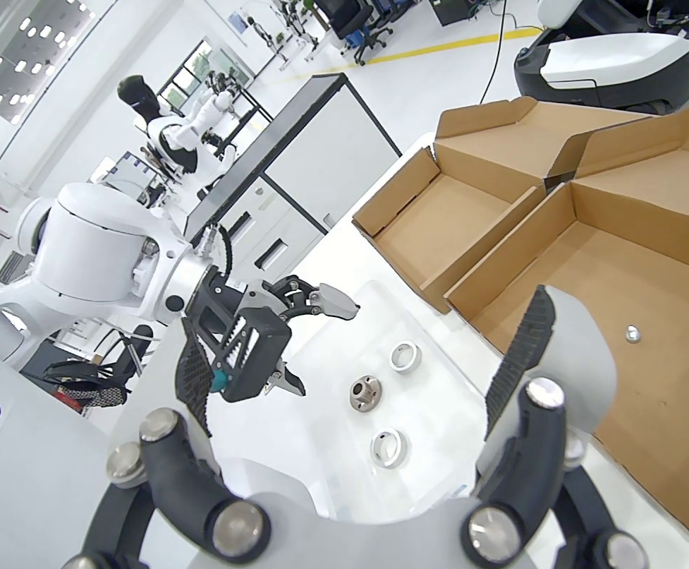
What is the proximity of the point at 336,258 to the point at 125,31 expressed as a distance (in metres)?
6.470

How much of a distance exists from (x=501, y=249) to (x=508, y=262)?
2.6cm

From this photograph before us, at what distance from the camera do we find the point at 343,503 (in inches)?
17.07

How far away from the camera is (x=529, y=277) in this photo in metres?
0.438

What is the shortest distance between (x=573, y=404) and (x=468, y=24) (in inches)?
153.96

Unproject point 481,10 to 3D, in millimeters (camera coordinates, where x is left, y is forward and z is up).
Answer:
(-1222, 2983, 2501)

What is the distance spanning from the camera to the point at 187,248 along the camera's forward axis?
317mm

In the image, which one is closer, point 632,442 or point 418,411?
point 632,442

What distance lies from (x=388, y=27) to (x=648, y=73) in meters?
4.232

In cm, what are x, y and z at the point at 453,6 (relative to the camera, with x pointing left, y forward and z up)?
(-100.2, 312.7, 262.6)

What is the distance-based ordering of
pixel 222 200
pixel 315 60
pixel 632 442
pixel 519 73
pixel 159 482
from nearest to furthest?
1. pixel 159 482
2. pixel 632 442
3. pixel 222 200
4. pixel 519 73
5. pixel 315 60

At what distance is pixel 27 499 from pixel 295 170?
87.5 centimetres

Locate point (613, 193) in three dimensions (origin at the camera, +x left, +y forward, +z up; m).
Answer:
(-0.300, 0.353, 0.103)

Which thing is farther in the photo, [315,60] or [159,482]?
[315,60]

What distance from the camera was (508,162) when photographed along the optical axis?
0.509m

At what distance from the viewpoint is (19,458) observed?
321 millimetres

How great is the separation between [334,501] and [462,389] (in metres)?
0.234

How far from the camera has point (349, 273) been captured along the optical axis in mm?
731

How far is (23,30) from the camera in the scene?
4.825 metres

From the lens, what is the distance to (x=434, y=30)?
11.365ft

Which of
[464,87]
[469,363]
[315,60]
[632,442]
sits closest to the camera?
[632,442]

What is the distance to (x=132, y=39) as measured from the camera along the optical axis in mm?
5155

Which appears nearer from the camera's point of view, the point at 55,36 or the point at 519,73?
the point at 519,73
